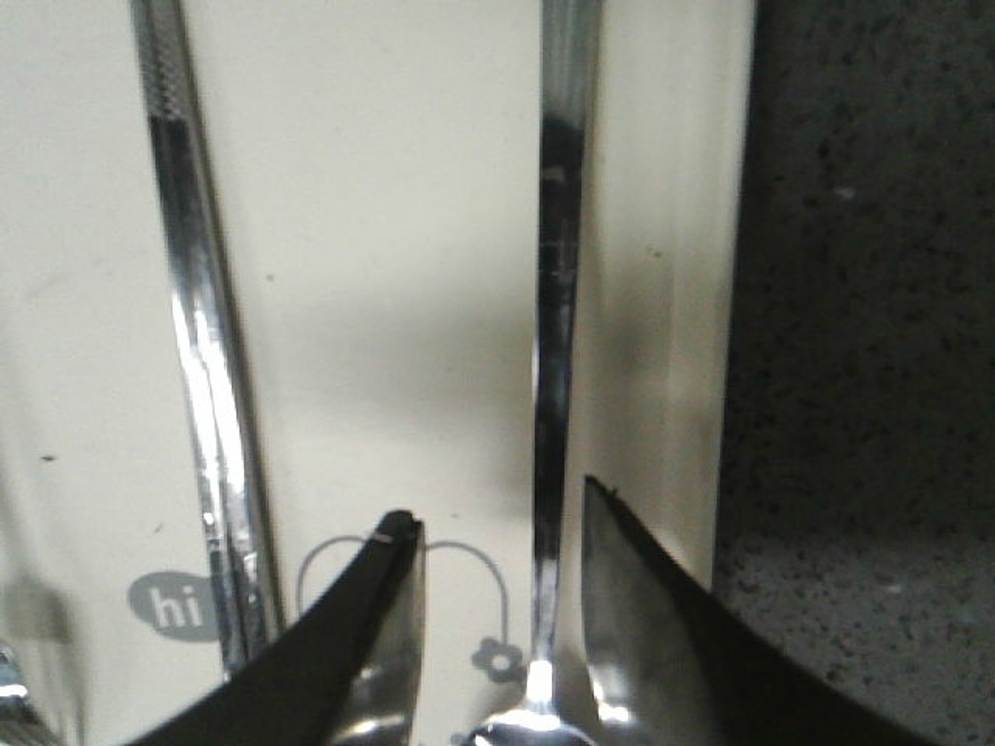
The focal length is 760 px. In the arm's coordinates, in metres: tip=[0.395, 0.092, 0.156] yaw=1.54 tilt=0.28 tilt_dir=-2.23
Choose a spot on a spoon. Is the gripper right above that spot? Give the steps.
Spoon: at (534, 723)
Where the gripper would land: (552, 479)
Error right in the picture ≈ -0.004 m
Error up in the picture ≈ -0.056 m
Picture right, in the arm's axes = (cos(yaw), sin(yaw)) = (cos(1.54), sin(1.54)) = (0.031, 1.000)
Picture up, in the arm's axes = (-sin(yaw), cos(yaw)) = (-1.000, 0.031)
Move = error right · picture right + error up · picture up = -0.004 · (0.031, 1.000) + (-0.056) · (-1.000, 0.031) = (0.056, -0.006) m
New position = tip + move = (0.395, 0.092) + (0.056, -0.006) = (0.451, 0.086) m
Length of the move = √(0.056² + (-0.006)²) = 0.056 m
Lined up (within 0.02 m)? 0.056 ≥ 0.02, so no
